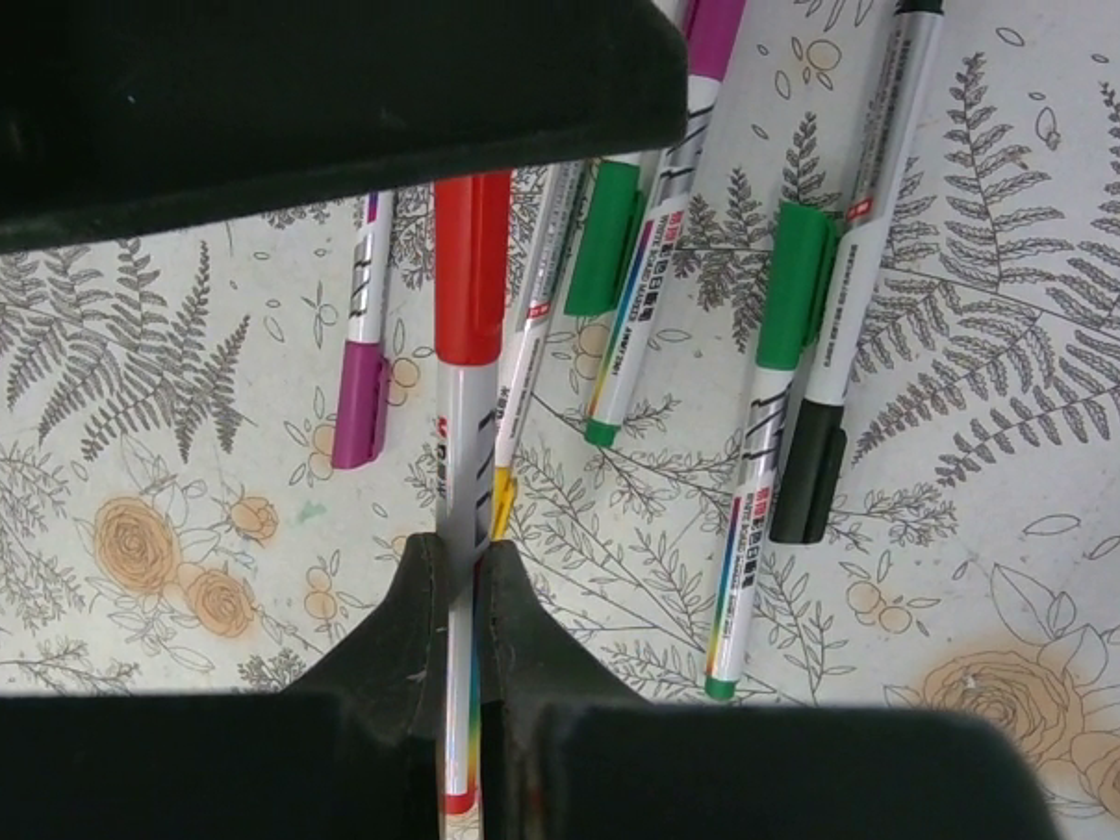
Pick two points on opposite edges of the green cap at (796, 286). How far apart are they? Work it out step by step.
Physical size ≈ 4.0 cm
Edges: (782, 369), (811, 208)
Size in the image = √((811 - 782)² + (369 - 208)²) = 164 px
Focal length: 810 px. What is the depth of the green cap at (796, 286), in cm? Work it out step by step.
Depth = focal length · physical size / size in the image = 810 · 4.0 / 164 = 19.8 cm
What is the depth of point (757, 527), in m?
0.221
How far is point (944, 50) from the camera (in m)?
0.191
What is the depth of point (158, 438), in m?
0.290
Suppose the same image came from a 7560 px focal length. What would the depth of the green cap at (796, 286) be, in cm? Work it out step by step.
Depth = focal length · physical size / size in the image = 7560 · 4.0 / 164 = 184.4 cm
